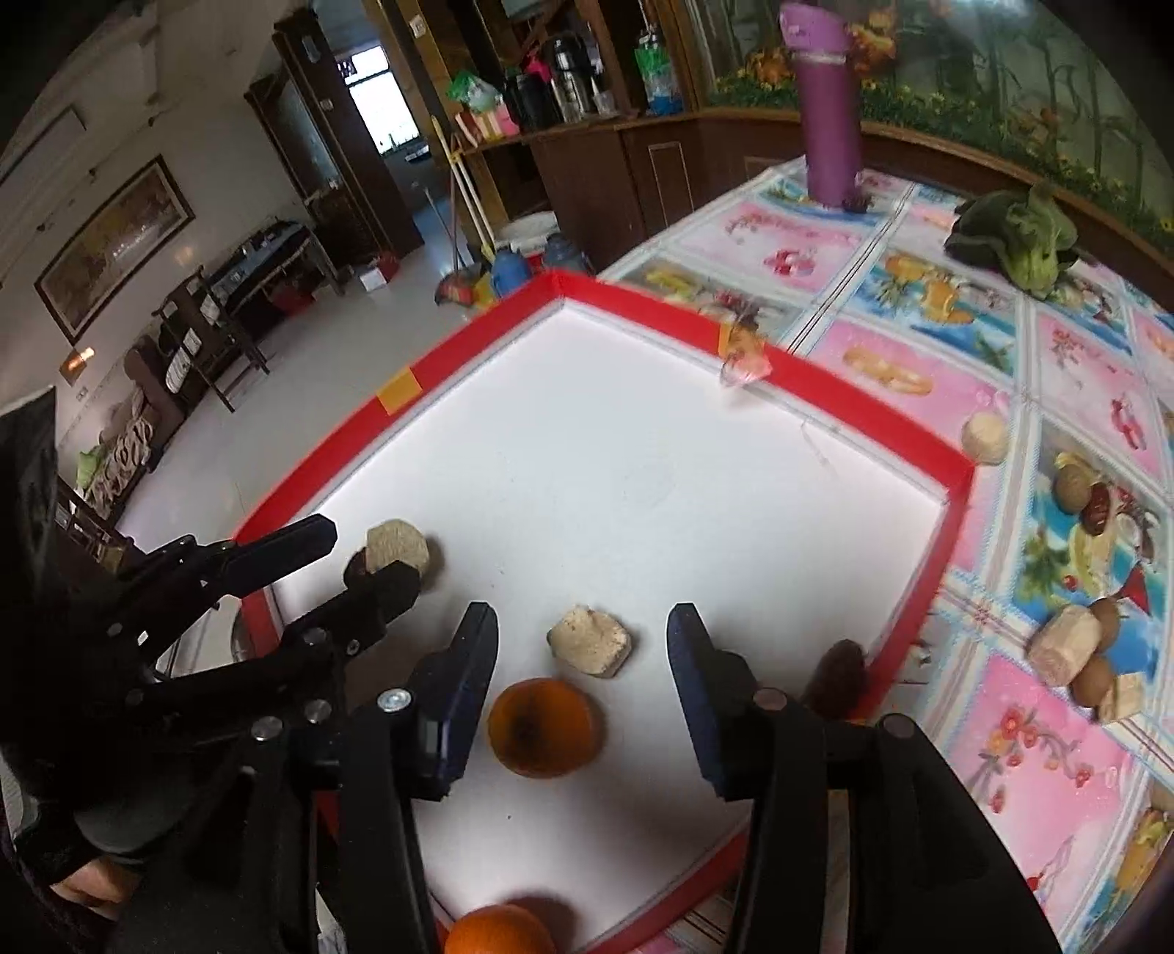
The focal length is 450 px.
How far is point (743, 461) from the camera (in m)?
0.182
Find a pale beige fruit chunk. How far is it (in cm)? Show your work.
Position in the image: (588, 641)
Endpoints: (559, 622), (624, 661)
Size in pixels = sqrt((624 - 559)**2 + (661 - 622)**2) = 76 px
Physical size ~ 2.5 cm
Depth = focal length * physical size / size in pixels = 450 * 2.5 / 76 = 14.8 cm
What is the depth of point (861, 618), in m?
0.133
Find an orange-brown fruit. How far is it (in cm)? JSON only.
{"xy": [544, 726], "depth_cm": 11.6}
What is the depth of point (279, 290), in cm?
293.3
